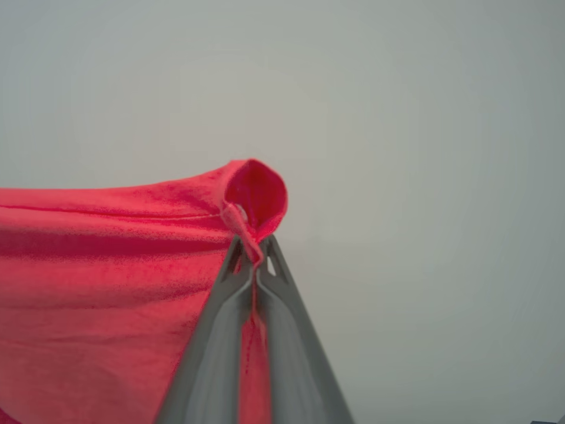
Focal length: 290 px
Prompt: How far back from the lens is pixel (325, 105)?
Response: Pixel (325, 105) sits about 370 mm away.

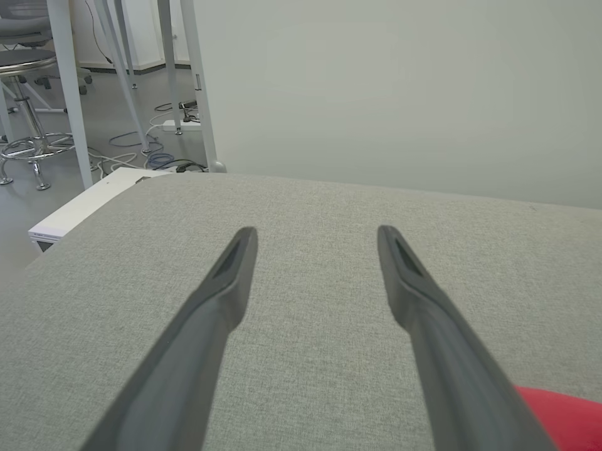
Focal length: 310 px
Prompt: How far back from the lens is pixel (137, 154)?
Response: Pixel (137, 154) sits about 1453 mm away.

